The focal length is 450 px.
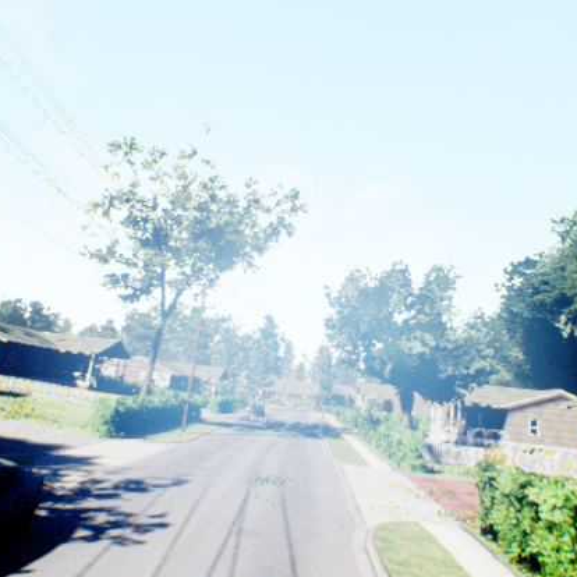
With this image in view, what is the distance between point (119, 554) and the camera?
30.4 feet

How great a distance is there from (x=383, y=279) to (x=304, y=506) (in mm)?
25070

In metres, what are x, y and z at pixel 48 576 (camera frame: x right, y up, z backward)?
(-4.23, -5.09, -7.98)

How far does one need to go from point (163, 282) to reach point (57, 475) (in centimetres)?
2185

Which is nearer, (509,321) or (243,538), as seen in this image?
(243,538)

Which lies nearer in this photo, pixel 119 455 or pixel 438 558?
pixel 438 558

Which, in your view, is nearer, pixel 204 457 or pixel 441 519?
pixel 441 519

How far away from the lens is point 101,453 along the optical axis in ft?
65.7

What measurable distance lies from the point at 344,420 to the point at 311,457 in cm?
3563

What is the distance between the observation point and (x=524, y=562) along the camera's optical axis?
37.0 ft

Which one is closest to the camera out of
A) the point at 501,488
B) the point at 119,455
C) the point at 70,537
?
the point at 70,537

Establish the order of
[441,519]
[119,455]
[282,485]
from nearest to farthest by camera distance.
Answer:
[441,519] < [282,485] < [119,455]

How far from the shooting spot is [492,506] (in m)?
12.8

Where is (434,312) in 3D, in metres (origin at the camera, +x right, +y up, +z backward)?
(10.54, -1.82, -31.89)

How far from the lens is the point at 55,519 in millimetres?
11043

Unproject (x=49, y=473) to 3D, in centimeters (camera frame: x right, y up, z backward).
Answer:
(-815, -634, -1547)

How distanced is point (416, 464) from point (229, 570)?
1769cm

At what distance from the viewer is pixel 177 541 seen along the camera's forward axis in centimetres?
1031

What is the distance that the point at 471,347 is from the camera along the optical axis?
96.3 ft

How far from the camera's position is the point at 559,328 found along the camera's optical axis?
5889cm

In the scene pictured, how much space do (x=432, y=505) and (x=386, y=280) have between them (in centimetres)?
2023

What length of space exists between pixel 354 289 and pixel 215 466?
1734cm

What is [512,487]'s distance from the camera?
11.7 m
